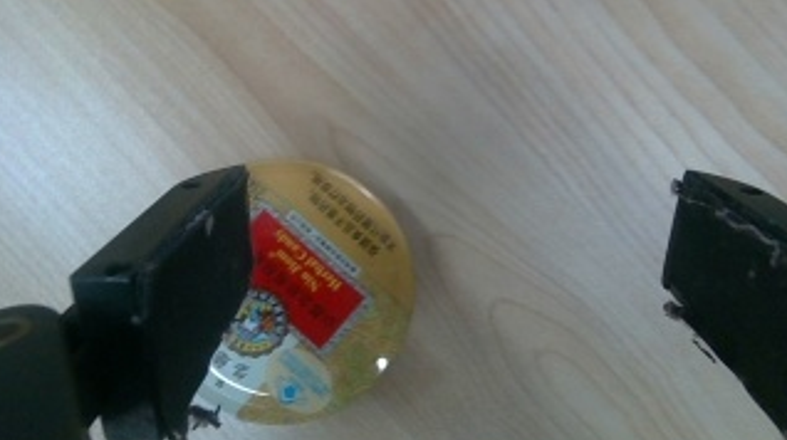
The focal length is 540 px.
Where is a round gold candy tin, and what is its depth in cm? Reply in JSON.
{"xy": [315, 330], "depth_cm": 14.3}
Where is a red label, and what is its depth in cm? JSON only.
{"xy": [295, 275], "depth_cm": 14.4}
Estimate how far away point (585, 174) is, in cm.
18.1
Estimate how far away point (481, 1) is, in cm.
18.4
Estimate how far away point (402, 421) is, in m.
0.166
